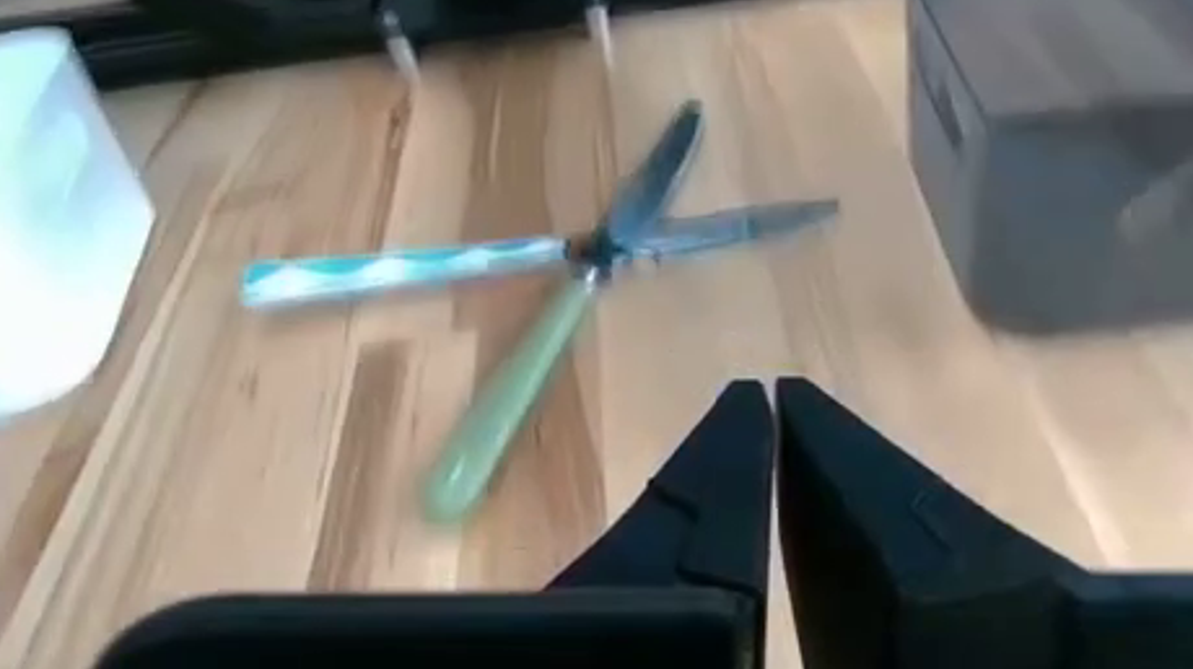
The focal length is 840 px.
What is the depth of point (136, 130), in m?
0.431
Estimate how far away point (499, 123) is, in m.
0.404
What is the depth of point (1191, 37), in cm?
39.5
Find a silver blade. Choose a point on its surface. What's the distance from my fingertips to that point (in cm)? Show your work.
Where the fingertips would meet: pixel (772, 414), depth ≈ 10.9 cm
Silver blade: pixel (740, 226), depth ≈ 33.4 cm
Forward = object depth - fingertip depth = 33.4 - 10.9 = 22.5 cm
Right of the fingertips ≈ 0.9 cm
Down from the fingertips ≈ -3.6 cm
Distance = sqrt(forward^2 + right^2 + down^2) = sqrt(22.5^2 + 0.9^2 + (-3.6)^2) = 22.8 cm
